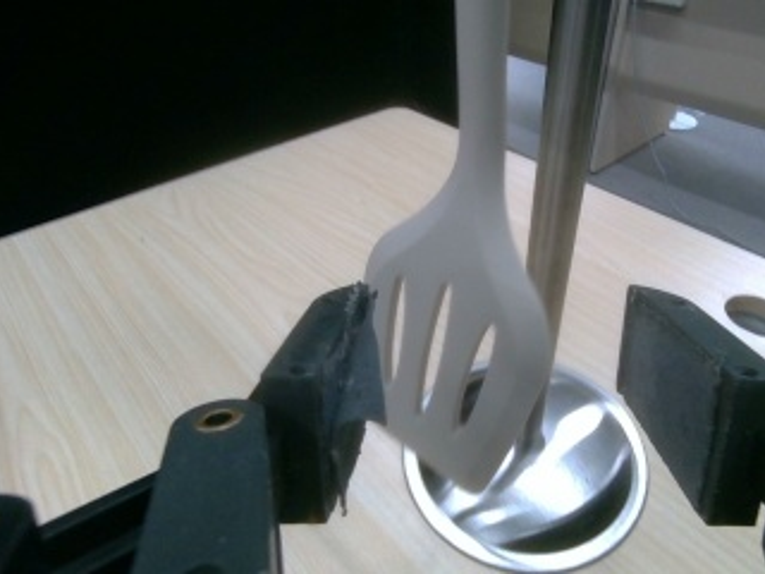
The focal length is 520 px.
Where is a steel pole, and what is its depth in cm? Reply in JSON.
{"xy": [565, 156], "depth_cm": 18.9}
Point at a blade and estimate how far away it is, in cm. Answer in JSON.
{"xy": [462, 347], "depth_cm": 17.7}
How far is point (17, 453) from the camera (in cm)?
31.5
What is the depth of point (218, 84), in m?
0.750
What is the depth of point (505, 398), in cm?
17.0
